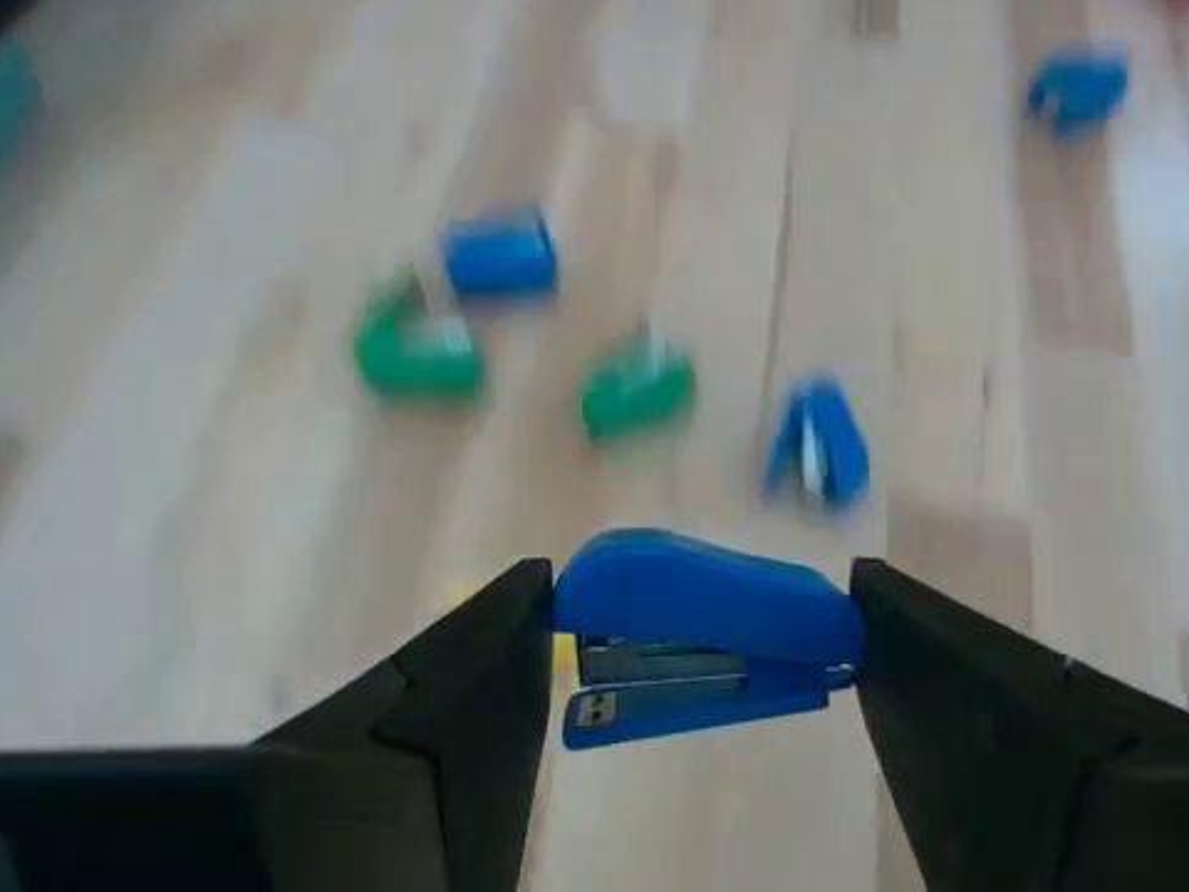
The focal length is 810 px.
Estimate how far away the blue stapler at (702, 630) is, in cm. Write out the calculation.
Physical size ≈ 3.4 cm
Edge pixels: (579, 642), (858, 616)
Size in the image = √((858 − 579)² + (642 − 616)²) = 280 px
Depth = focal length × physical size ÷ size in the image = 810 × 3.4 ÷ 280 = 9.8 cm
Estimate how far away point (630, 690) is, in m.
0.097
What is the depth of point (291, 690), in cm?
21.9
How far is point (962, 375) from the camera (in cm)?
27.9
